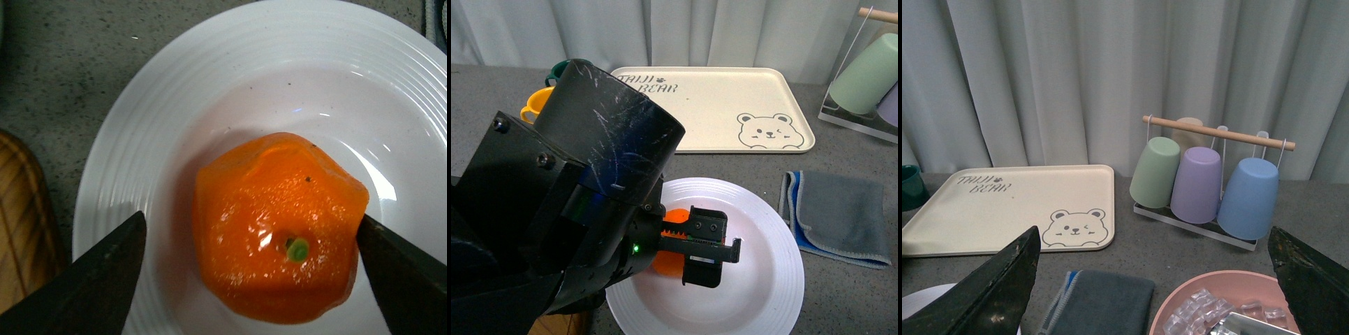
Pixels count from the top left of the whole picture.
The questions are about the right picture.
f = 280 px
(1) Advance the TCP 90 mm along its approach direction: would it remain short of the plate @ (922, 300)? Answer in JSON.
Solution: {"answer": true}
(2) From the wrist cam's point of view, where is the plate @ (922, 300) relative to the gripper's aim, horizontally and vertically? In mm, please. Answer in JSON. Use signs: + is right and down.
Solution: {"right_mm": -268, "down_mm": 249}
